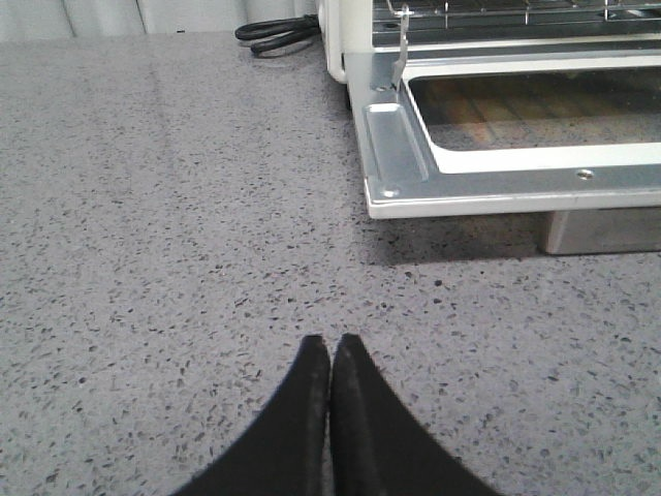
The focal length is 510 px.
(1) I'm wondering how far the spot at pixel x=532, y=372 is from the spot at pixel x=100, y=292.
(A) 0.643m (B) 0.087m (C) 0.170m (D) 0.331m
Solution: (C) 0.170m
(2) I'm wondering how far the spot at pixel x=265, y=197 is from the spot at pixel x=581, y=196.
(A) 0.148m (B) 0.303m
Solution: (A) 0.148m
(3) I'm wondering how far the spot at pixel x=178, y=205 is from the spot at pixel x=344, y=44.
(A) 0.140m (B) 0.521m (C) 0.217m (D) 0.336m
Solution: (A) 0.140m
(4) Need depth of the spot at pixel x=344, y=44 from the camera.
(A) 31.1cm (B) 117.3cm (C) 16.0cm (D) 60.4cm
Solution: (A) 31.1cm
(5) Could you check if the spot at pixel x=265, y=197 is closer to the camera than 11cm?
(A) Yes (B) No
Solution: (B) No
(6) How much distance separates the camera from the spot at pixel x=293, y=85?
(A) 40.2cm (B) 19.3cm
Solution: (A) 40.2cm
